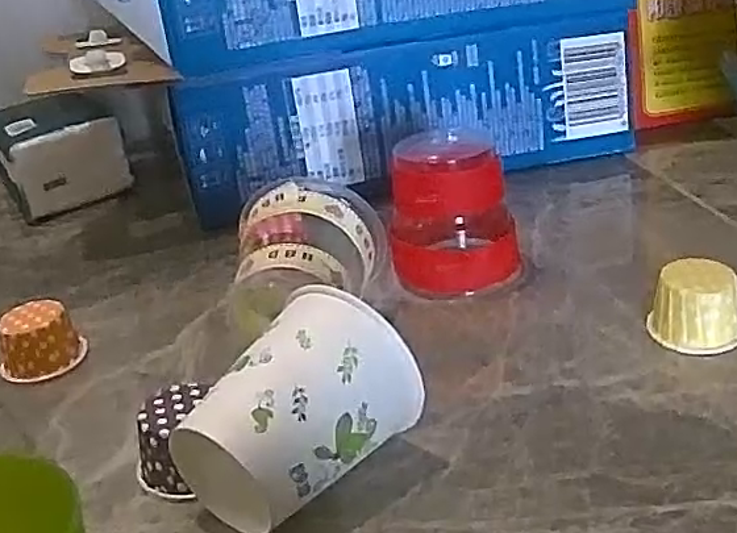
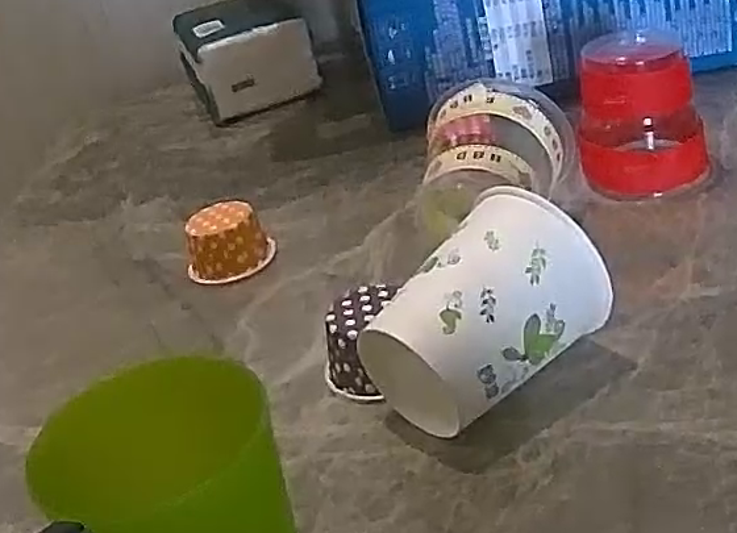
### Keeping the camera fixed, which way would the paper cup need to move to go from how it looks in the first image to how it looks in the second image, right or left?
right

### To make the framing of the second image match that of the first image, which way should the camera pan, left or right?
right

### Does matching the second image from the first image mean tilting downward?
yes

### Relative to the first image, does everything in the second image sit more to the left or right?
right

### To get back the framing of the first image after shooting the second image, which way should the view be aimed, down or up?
up

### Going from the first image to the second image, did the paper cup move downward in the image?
no

